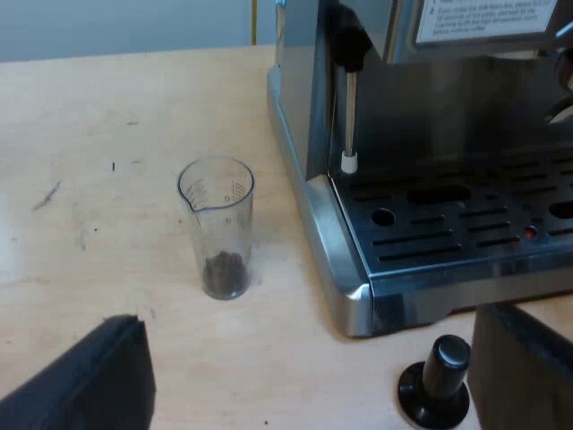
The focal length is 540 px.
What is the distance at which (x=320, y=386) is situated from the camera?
395mm

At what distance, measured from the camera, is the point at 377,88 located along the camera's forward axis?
1.332 feet

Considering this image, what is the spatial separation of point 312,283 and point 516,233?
0.166 m

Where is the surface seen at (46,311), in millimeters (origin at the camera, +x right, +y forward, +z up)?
(-193, 427, -65)

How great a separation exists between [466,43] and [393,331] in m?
0.235

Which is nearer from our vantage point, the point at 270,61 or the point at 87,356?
the point at 87,356

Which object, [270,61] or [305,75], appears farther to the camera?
[270,61]

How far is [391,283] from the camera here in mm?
390

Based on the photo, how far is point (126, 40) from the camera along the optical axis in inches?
44.42

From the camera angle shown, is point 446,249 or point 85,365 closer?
point 85,365

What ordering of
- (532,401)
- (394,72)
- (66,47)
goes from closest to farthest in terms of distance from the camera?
(532,401) < (394,72) < (66,47)

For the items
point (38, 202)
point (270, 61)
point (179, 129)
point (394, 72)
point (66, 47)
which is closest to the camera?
point (394, 72)

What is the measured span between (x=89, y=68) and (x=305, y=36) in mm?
353

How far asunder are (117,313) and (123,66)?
1.165ft

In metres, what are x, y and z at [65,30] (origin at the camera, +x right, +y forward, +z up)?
(-0.451, 1.084, 0.392)

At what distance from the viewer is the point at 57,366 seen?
0.093 metres

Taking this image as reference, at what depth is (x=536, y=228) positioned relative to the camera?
1.416 ft

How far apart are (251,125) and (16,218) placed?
9.84 inches

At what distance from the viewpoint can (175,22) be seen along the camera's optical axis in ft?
3.698

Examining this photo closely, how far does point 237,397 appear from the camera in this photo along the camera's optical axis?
0.388m

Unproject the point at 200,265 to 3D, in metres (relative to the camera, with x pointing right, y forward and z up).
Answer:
(-0.071, 0.416, -0.028)

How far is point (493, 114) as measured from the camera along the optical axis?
457 millimetres

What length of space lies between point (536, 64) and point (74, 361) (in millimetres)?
430
